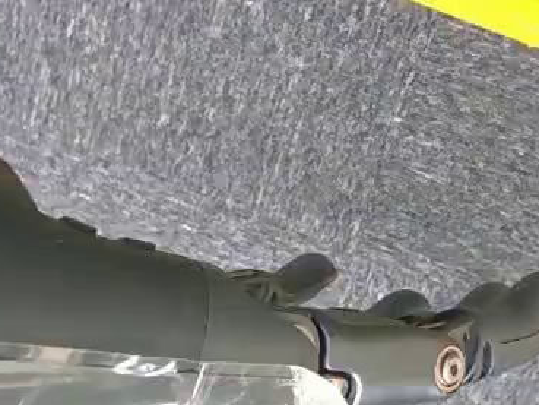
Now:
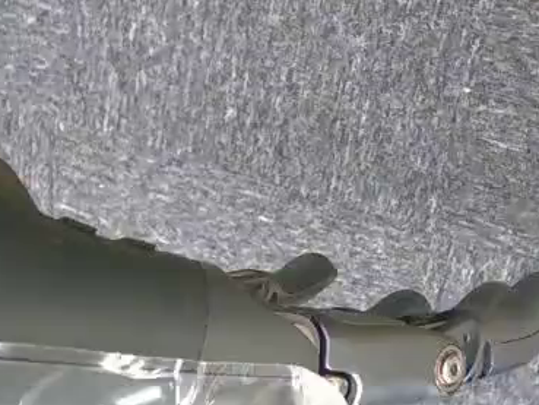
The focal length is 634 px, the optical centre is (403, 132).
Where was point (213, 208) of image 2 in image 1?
[136, 212]
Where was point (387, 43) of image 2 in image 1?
[325, 66]
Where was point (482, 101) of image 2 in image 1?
[412, 132]
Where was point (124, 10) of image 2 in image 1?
[64, 6]
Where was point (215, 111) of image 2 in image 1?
[147, 116]
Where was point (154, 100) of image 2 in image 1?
[86, 98]
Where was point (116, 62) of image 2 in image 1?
[50, 56]
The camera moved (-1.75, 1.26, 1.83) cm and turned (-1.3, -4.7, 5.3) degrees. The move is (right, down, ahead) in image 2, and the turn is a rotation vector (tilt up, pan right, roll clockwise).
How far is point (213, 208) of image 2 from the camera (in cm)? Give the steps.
Match in image 1: (136, 212)
Lens distortion: small
Without the rotation = (136, 212) rotated by (1.3, 4.7, -5.3) degrees = (203, 216)
Parallax in x = 203 − 213 = -10 px
Pixels from centre = 203 − 403 = -200 px
Depth = (focal length × move right − pixels from centre × move ahead) / parallax = (634 × (-1.75) − (-200) × 1.83) / (-10) = (-1109.5 − (-366)) / (-10) = -743.5 / (-10) = 74.3 cm
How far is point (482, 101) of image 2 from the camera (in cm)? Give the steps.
Match in image 1: (412, 132)
Lens distortion: small
Without the rotation = (412, 132) rotated by (1.3, 4.7, -5.3) degrees = (463, 114)
Parallax in x = 463 − 482 = -19 px
Pixels from centre = 463 − 403 = 60 px
Depth = (focal length × move right − pixels from centre × move ahead) / parallax = (634 × (-1.75) − 60 × 1.83) / (-19) = (-1109.5 − 109.8) / (-19) = -1219.3 / (-19) = 64.2 cm
